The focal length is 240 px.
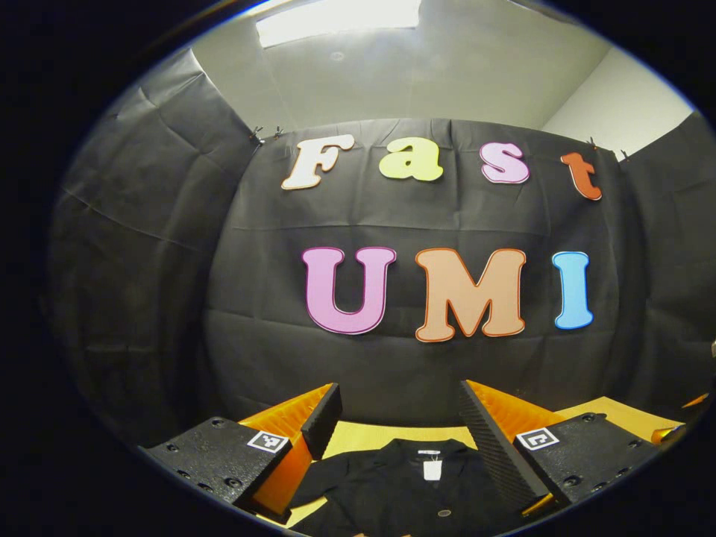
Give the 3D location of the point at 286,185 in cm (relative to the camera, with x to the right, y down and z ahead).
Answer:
(-30.2, -37.9, 88.3)

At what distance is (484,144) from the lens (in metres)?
0.682

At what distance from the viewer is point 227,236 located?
34.81 inches

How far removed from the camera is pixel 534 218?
0.571 m

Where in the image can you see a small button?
(444, 513)

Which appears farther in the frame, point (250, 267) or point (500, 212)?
point (250, 267)

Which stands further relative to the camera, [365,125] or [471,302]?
[365,125]

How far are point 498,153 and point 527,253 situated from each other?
0.449 meters

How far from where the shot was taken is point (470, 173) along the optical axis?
2.206ft

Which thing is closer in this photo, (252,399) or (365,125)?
(252,399)

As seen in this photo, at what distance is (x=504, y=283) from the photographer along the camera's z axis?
1.858ft

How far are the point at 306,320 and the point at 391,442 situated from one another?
47.3 cm

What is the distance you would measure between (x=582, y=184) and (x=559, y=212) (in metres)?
0.229

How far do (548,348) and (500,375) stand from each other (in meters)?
0.179

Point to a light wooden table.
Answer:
(616,414)

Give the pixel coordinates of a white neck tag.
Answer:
(432, 468)

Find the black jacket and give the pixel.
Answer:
[407,492]

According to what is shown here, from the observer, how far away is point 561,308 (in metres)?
0.502

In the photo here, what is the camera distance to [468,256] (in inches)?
24.12

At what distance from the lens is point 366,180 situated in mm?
780

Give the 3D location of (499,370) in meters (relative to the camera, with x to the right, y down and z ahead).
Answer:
(0.395, 0.340, 0.534)
